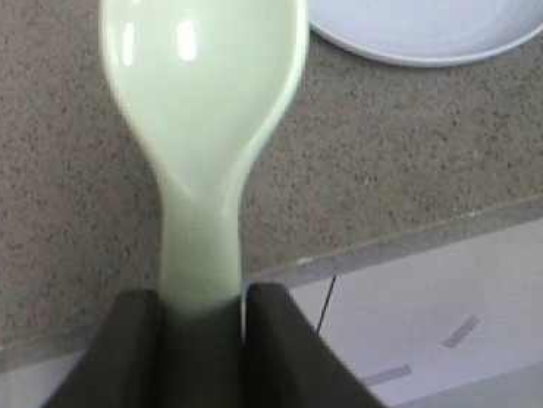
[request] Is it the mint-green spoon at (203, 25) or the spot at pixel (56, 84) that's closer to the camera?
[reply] Going with the mint-green spoon at (203, 25).
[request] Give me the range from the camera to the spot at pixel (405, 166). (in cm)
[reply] Approximately 48.0 cm.
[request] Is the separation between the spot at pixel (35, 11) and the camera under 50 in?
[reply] Yes.
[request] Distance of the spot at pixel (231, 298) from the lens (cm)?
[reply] Around 11.5 cm.
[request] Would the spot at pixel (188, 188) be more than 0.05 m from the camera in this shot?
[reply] Yes.
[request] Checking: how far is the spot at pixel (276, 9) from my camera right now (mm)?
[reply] It's about 136 mm away.
